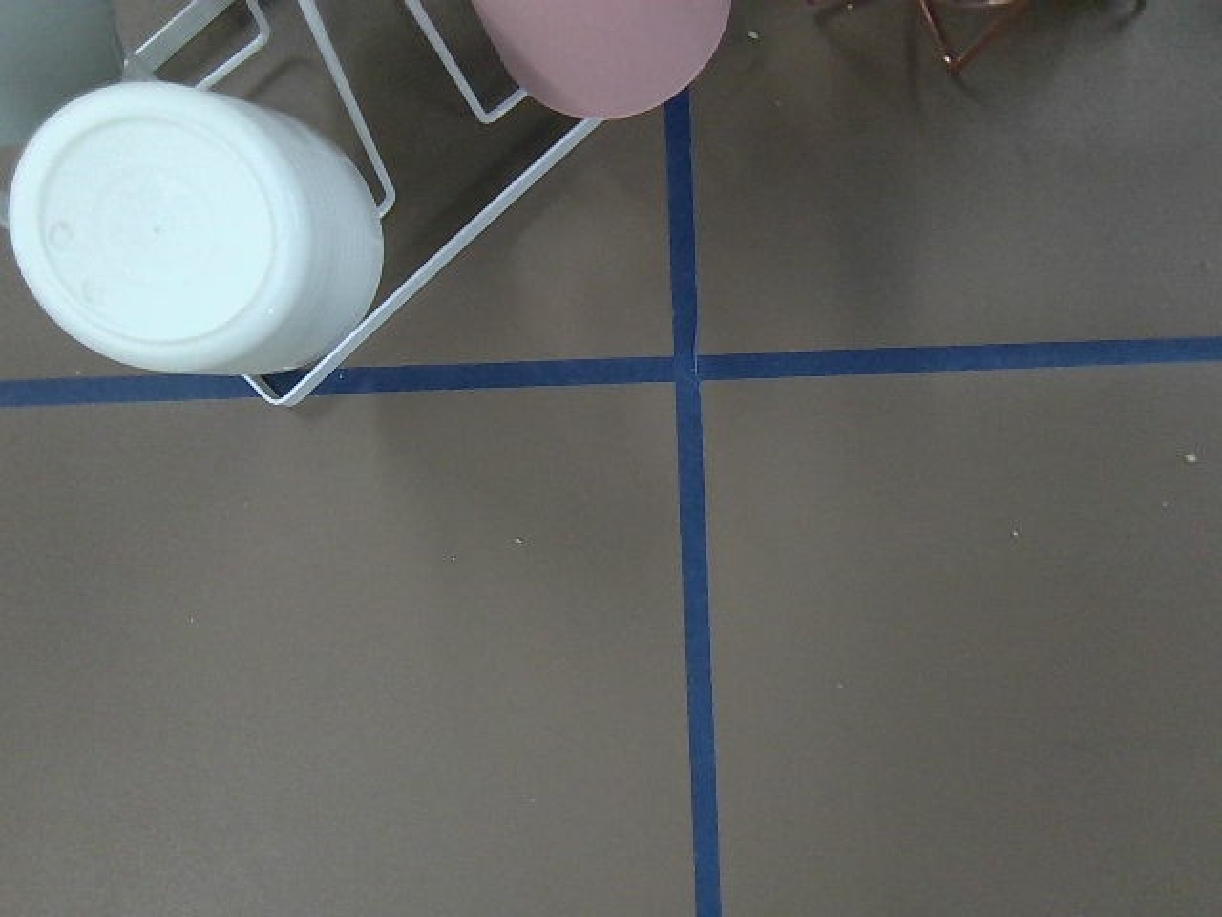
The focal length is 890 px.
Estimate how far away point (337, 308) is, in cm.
21.9
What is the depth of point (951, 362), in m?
0.343
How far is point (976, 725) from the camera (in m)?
0.345
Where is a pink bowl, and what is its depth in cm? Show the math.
Pixel: (596, 58)
Opposite edges: (503, 59), (709, 59)
Apparent size = 709 − 503 = 206 px
True size ≈ 6.2 cm
Depth = focal length × true size / apparent size = 890 × 6.2 / 206 = 26.8 cm
